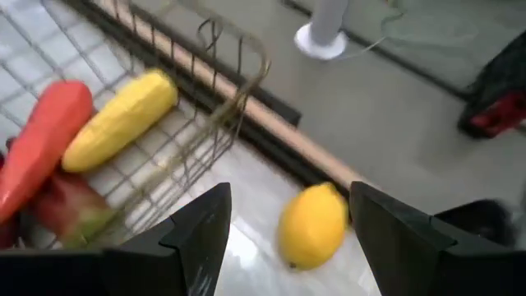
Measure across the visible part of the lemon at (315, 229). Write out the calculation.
Real span ~ 5.4 cm
Opposite edges: (288, 202), (336, 251)
Apparent span = sqrt((336 - 288)**2 + (251 - 202)**2) = 69 px
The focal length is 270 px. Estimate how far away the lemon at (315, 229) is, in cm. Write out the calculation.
Depth = focal length * real span / apparent span = 270 * 5.4 / 69 = 21.1 cm
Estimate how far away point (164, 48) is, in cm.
32.4
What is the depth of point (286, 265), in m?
0.239
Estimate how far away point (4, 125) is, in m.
0.286
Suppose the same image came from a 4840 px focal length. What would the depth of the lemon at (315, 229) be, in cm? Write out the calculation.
Depth = focal length * real span / apparent span = 4840 * 5.4 / 69 = 378.8 cm
